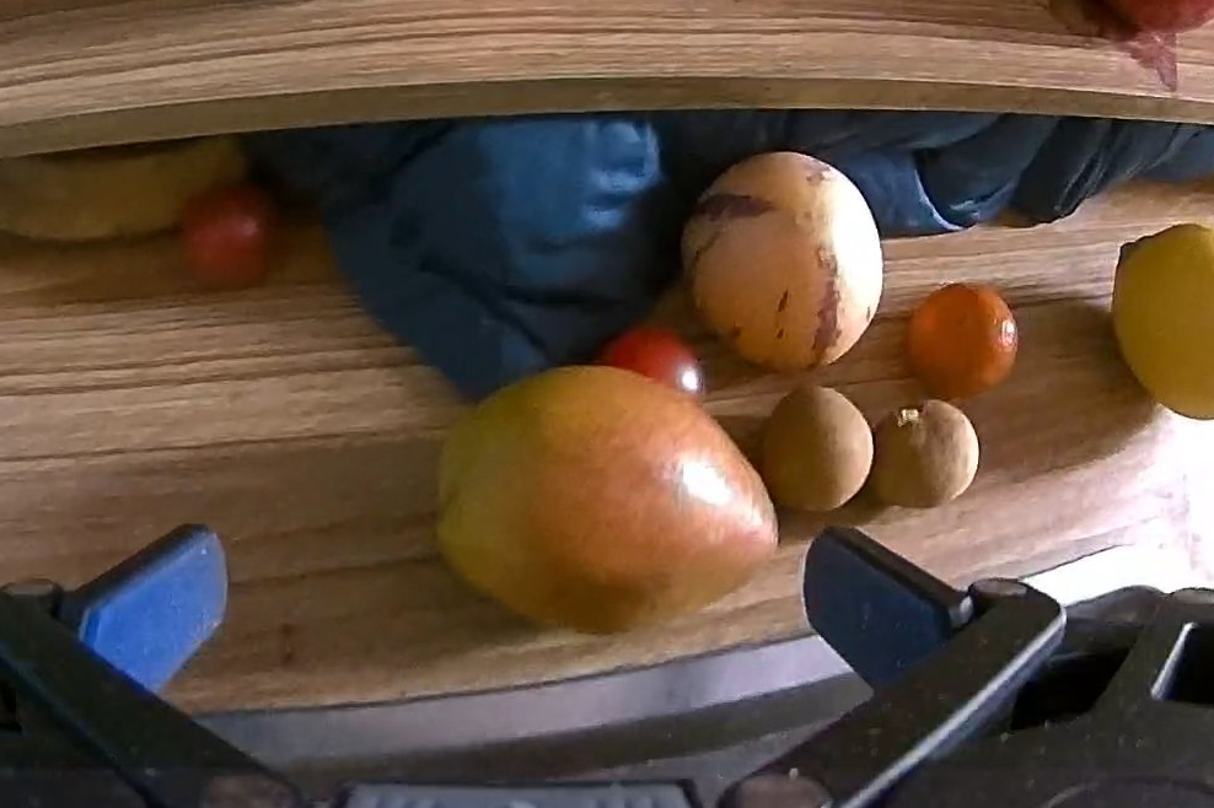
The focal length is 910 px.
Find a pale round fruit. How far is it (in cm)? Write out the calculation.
Pixel: (783, 260)
Opposite edges: (782, 152), (782, 372)
Apparent span = 372 - 152 = 220 px
Physical span ≈ 5.1 cm
Distance = focal length * physical span / apparent span = 910 * 5.1 / 220 = 21.1 cm
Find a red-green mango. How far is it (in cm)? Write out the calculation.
Pixel: (599, 500)
Opposite edges: (438, 545), (745, 456)
Apparent span = sqrt((745 - 438)^2 + (545 - 456)^2) = 320 px
Physical span ≈ 6.1 cm
Distance = focal length * physical span / apparent span = 910 * 6.1 / 320 = 17.3 cm
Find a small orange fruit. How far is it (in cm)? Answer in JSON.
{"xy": [961, 339], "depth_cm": 21.4}
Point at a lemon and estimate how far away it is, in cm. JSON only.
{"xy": [1194, 321], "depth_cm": 20.4}
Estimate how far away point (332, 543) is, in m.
0.195
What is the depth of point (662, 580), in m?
0.164
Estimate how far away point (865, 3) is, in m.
0.194
